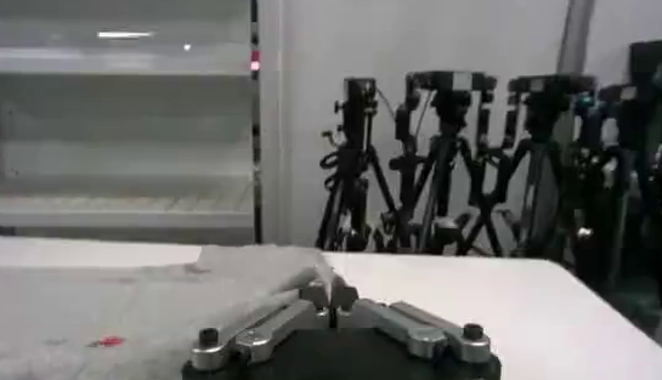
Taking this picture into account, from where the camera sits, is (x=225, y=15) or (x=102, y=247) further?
(x=225, y=15)

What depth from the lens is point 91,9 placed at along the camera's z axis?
123.8cm

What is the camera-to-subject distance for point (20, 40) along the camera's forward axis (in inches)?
48.80

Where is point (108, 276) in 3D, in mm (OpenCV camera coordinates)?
(-285, 110, 498)

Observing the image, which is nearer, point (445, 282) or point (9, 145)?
point (445, 282)

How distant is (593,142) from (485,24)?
646 millimetres

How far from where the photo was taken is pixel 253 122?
831 mm

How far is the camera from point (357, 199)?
3.223 ft

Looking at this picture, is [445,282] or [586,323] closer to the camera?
[586,323]

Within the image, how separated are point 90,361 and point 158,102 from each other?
3.565ft

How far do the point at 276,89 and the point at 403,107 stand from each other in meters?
0.477

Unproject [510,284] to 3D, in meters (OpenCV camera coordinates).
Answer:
(0.232, 0.122, 0.519)

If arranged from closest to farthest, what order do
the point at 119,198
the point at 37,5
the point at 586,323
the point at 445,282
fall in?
1. the point at 586,323
2. the point at 445,282
3. the point at 119,198
4. the point at 37,5

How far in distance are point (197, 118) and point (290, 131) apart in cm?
34.6

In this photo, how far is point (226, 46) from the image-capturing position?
1.283m

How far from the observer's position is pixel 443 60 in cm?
151.8

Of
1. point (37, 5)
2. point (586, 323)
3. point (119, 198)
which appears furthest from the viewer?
point (37, 5)

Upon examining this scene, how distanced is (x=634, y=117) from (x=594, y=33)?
0.535 metres

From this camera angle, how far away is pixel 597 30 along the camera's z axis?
4.987ft

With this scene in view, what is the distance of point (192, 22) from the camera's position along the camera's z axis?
49.79 inches

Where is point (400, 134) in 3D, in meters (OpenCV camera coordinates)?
(0.182, -0.146, 1.080)

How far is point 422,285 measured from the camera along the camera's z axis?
0.509 metres

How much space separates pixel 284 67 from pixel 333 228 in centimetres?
67.4
